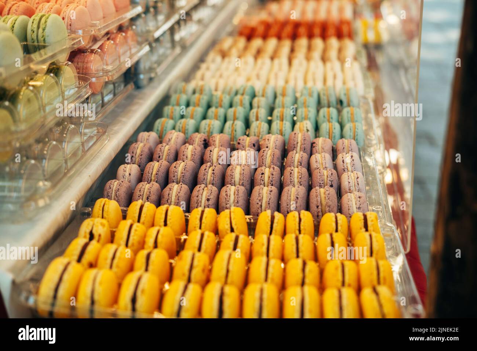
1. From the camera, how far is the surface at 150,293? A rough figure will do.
27 inches.
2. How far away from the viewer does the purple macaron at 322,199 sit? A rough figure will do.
33 inches.
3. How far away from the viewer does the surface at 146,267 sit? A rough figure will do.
28 inches.
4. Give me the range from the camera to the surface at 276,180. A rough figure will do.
35 inches.
